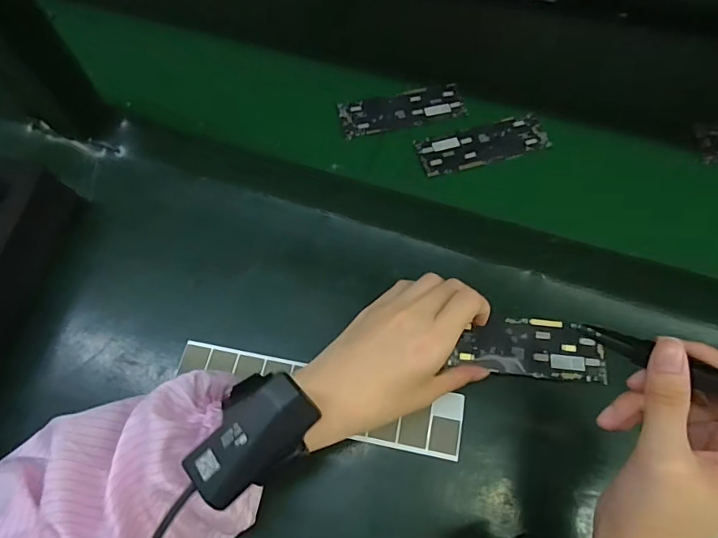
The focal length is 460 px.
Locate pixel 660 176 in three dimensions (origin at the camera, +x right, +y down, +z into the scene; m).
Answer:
(0.262, -0.081, 0.403)

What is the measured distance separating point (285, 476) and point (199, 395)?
0.313 feet

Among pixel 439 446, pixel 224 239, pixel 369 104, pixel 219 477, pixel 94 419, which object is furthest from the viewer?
pixel 369 104

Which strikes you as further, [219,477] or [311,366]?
[311,366]

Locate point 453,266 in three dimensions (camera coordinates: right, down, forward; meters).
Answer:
(0.076, -0.002, 0.375)

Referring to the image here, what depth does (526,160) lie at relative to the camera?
0.428m

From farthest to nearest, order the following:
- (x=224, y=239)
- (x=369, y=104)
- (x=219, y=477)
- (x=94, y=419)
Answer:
1. (x=369, y=104)
2. (x=224, y=239)
3. (x=94, y=419)
4. (x=219, y=477)

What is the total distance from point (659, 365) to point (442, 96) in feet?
1.064

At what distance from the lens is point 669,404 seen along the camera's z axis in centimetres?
22.1

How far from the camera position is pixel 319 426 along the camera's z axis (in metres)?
0.278

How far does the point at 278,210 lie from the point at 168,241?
3.88 inches

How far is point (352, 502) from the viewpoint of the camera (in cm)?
32.9

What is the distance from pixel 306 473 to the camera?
0.336 m

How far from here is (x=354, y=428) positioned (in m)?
0.284

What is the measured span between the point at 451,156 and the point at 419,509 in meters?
0.296

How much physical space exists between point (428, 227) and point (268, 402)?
0.228 meters

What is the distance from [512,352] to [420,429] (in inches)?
3.53

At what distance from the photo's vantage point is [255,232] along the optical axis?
401 mm

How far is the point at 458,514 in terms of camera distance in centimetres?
31.6

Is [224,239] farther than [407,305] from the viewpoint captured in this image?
Yes

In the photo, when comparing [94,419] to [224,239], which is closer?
[94,419]

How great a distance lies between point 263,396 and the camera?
236 mm

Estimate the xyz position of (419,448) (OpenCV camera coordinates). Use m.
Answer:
(0.043, 0.129, 0.333)
